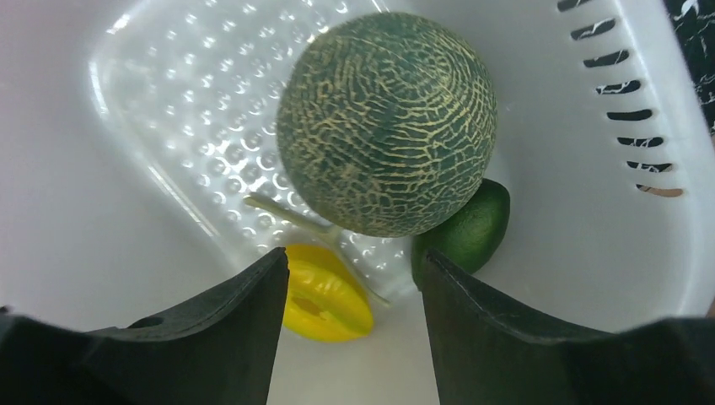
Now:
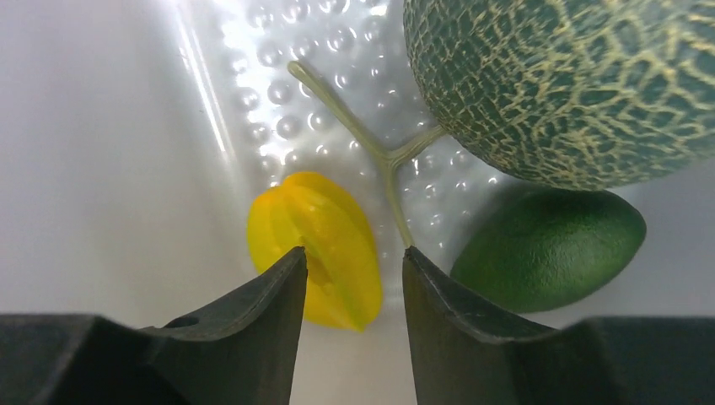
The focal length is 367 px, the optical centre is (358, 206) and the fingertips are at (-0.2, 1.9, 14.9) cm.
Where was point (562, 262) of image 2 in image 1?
[457, 240]
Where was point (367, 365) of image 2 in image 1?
[378, 361]
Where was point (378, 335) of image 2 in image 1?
[382, 335]
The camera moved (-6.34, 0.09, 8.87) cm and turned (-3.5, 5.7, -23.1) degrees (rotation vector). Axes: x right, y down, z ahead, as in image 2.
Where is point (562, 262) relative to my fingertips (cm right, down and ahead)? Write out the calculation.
Same point in image 1: (457, 240)
Lens distortion: small
With the camera's turn undone = (457, 240) rotated by (3.5, -5.7, 23.1) degrees = (403, 246)
Shift in x = 403 - 562 = -159 px
Pixels from centre = 403 - 358 = 45 px
Depth = (focal length * move right - pixels from centre * move ahead) / shift = (367 * (-6.34) - 45 * 8.87) / (-159) = (-2326.78 - 399.15) / (-159) = -2725.93 / (-159) = 17.1 cm
Right of the camera: about 9.6 cm
Down from the camera: about 2.7 cm
Offset = (right, down, depth) - fingertips = (9.6, 2.7, 17.1) - (-0.2, 1.9, 14.9) = (9.8, 0.8, 2.2) cm
Between the fingers? no
